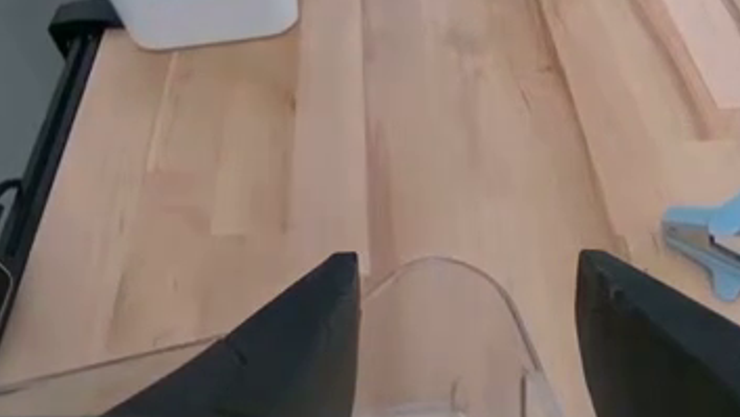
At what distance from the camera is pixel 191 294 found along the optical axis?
0.380 m

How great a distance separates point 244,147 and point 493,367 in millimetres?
211

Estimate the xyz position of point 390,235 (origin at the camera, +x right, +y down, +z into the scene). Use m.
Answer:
(0.013, 0.015, 0.393)

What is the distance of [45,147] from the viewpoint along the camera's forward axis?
1.495 feet

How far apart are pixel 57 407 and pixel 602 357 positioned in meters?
0.324

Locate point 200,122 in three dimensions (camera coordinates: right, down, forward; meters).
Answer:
(-0.113, -0.058, 0.458)

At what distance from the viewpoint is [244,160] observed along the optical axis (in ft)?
1.430

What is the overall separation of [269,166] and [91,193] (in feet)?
0.361

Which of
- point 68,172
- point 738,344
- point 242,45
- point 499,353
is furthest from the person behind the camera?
point 242,45

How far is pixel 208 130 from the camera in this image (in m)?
0.454

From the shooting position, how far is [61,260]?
40.1cm

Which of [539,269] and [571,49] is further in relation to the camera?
[571,49]

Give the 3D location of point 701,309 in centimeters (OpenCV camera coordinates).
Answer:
(4.1, 1.2, 8.2)

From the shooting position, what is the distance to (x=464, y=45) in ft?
1.592

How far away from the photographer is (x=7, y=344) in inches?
14.62

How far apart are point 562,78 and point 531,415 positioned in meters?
0.236

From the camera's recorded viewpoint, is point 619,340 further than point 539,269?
No

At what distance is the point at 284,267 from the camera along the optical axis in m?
0.386

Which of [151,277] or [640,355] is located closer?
[640,355]

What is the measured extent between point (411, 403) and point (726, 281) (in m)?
0.178

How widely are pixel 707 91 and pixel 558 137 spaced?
0.369 ft

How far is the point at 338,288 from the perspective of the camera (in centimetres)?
9.0

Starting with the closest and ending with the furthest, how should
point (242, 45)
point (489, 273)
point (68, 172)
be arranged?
point (489, 273) → point (68, 172) → point (242, 45)
